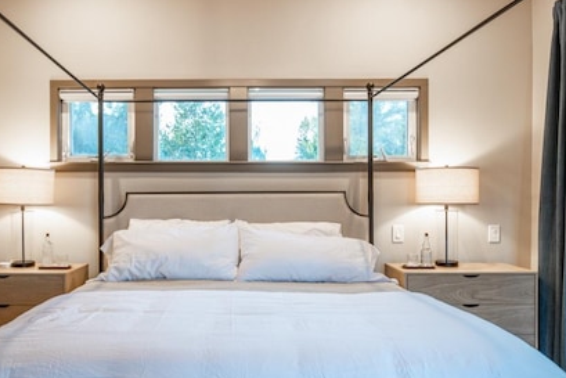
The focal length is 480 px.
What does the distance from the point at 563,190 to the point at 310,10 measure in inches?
81.0

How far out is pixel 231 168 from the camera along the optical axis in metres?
3.51

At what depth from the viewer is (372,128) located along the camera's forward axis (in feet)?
11.6

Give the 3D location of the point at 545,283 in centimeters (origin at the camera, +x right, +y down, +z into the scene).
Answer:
(168, 60, 324)

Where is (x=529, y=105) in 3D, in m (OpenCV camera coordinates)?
(1.80, -0.62, 3.66)

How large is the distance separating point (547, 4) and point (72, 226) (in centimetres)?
372

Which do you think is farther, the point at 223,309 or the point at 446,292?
the point at 446,292

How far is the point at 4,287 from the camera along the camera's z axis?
295 centimetres

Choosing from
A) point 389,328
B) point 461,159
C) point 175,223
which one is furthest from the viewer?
point 461,159

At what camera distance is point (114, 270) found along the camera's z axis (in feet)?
8.89

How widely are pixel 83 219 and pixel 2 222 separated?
0.60 meters

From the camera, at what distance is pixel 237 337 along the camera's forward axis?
1.60 m

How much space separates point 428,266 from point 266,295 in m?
1.51

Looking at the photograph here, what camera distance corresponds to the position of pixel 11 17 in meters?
3.38

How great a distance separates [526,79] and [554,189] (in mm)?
923

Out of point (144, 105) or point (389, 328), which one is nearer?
point (389, 328)

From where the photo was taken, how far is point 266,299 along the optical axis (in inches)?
85.3

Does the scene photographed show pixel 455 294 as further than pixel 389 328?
Yes

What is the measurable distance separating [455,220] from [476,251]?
0.27m

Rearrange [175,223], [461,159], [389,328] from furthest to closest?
[461,159] > [175,223] > [389,328]

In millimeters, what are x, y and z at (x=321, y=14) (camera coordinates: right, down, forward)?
(280, -1291, 3538)

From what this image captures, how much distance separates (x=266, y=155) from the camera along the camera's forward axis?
3.62m

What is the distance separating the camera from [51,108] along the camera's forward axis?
340 cm
